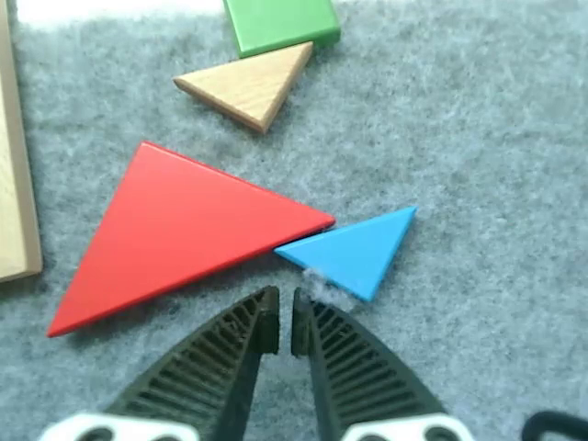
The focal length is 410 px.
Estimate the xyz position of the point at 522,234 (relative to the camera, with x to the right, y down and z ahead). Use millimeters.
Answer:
(73, 5, 139)

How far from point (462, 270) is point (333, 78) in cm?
7.9

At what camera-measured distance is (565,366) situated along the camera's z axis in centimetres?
13.2

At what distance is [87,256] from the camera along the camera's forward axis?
129mm

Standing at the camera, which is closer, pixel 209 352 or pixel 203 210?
pixel 209 352

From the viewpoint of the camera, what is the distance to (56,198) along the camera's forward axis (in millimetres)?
142

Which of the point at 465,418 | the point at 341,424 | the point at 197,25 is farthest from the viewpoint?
the point at 197,25

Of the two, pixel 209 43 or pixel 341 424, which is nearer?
pixel 341 424

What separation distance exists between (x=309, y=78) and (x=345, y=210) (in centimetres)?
4.9

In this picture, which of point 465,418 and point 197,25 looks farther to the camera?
point 197,25

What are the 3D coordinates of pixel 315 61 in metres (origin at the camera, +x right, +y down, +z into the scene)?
(0.004, -0.057, 0.148)

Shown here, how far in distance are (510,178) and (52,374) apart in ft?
0.54

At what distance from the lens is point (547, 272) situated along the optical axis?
0.14 m

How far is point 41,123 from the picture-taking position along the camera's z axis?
14.6cm

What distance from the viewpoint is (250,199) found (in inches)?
5.15

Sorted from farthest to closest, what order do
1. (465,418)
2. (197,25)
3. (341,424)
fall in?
1. (197,25)
2. (465,418)
3. (341,424)

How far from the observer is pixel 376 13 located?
0.493ft

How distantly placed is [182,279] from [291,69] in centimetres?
7.7

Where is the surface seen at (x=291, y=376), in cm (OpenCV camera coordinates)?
(-0.4, 4.9, 13.2)

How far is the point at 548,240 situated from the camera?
138mm

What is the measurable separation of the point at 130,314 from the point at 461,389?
0.11 metres

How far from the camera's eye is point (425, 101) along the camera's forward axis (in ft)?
0.48

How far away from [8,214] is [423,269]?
0.14 meters
